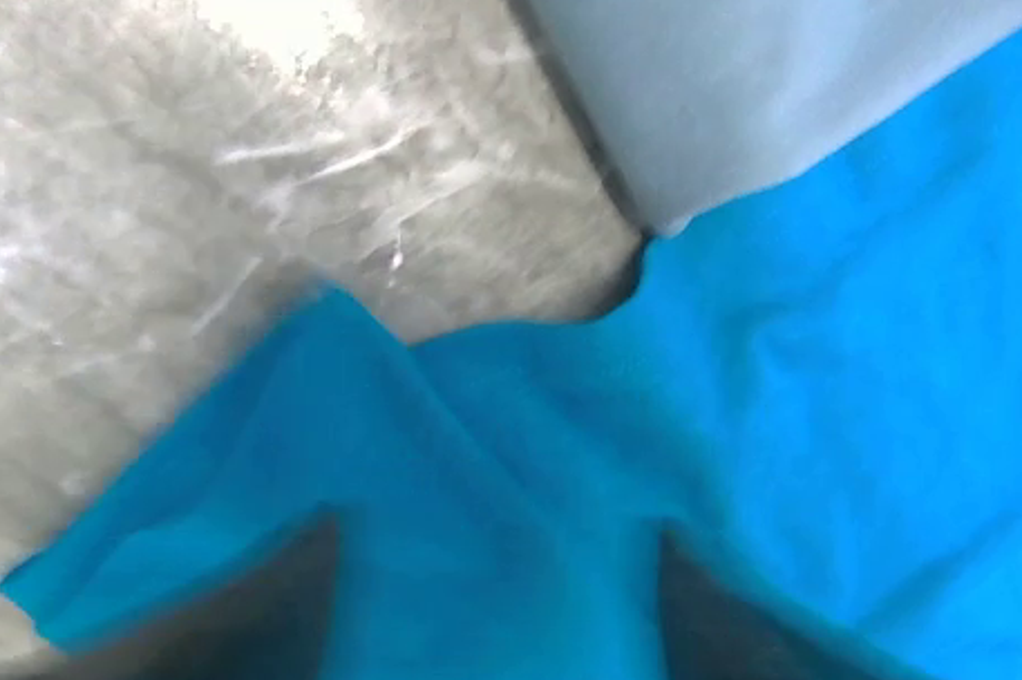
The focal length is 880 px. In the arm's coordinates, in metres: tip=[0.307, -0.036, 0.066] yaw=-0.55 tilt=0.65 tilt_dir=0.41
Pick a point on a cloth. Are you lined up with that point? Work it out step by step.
Cloth: at (922, 388)
Where the gripper would land if lowered vertically: (408, 429)
Offset right in the image ≈ 0.149 m
Offset up in the image ≈ -0.006 m (as if seen from straight overhead; perspective puts the point's pixel above the landing spot)
Image right, in the arm's axes = (cos(yaw), sin(yaw)) = (cos(-0.55), sin(-0.55)) = (0.853, -0.523)
Image up, in the arm's axes = (-sin(yaw), cos(yaw)) = (0.523, 0.853)
Move = offset right × image right + offset up × image up = 0.149 × (0.853, -0.523) + (-0.006) × (0.523, 0.853) = (0.124, -0.083) m
Target = tip + move = (0.307, -0.036) + (0.124, -0.083) = (0.431, -0.119) m
Length of the move = √(0.124² + (-0.083)²) = 0.149 m
Lined up (within 0.02 m)? 0.149 ≥ 0.02, so no
